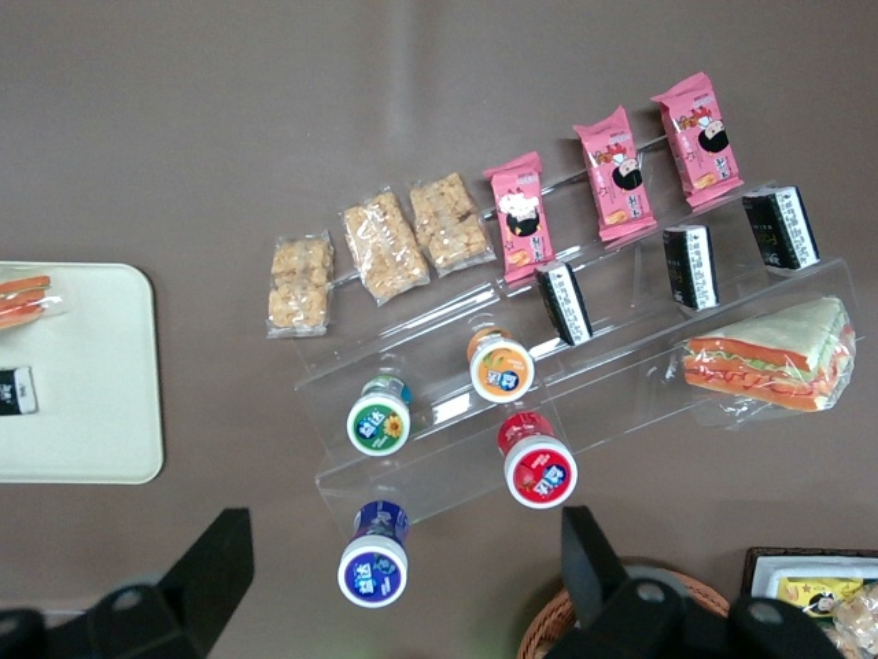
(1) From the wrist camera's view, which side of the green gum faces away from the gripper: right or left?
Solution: left
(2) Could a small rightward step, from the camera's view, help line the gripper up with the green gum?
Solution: no
